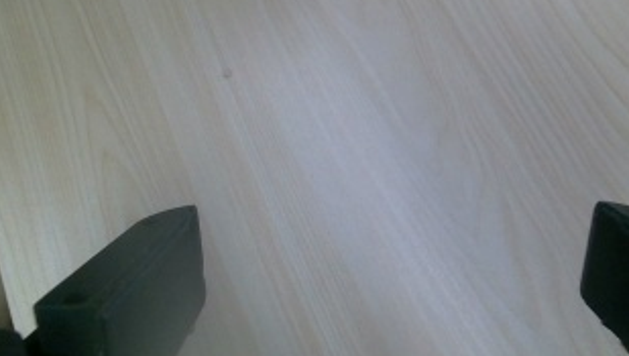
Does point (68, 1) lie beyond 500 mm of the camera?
nope
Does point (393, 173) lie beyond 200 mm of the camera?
yep
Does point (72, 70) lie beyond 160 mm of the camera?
yep
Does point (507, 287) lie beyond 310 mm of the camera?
nope
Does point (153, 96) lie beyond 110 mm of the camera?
yep
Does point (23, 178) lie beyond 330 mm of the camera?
nope
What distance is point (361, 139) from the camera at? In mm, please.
250 mm
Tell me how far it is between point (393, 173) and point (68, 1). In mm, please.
232 mm
